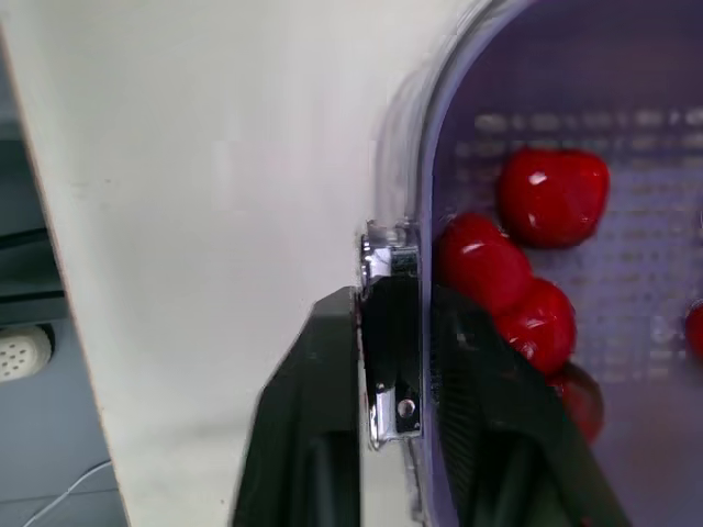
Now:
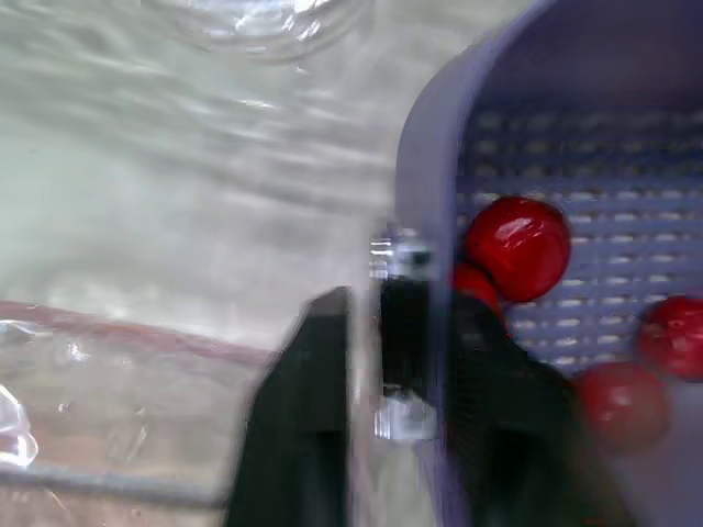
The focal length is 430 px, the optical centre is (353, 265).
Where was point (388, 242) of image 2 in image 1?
moved
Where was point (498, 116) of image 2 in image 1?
moved
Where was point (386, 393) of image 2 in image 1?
moved
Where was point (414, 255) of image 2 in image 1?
moved
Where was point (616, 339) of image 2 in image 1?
out of view
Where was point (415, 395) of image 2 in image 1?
moved
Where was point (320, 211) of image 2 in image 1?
out of view
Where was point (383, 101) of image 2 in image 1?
out of view
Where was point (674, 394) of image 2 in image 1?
out of view
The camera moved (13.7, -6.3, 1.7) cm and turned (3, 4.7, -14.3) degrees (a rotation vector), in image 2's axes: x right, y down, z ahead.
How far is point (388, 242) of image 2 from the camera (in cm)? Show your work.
Same point in image 1: it moved, so can't triangulate
Estimated depth ≈ 8.2 cm
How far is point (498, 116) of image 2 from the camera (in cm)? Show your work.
Same point in image 1: it moved, so can't triangulate
Estimated depth ≈ 12.1 cm
